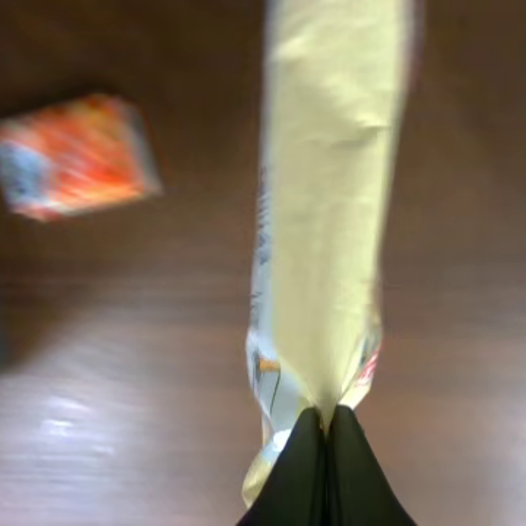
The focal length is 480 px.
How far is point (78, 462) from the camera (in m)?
0.359
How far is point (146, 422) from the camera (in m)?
0.344
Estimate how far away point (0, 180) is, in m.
0.301
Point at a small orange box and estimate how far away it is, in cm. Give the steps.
Position in the image: (75, 168)
Endpoints: (57, 106), (86, 209)
Span in the image = √((86 - 57)² + (209 - 106)²) = 107 px
Real span ≈ 6.0 cm
Depth = focal length × real span / span in the image = 480 × 6.0 / 107 = 26.9 cm
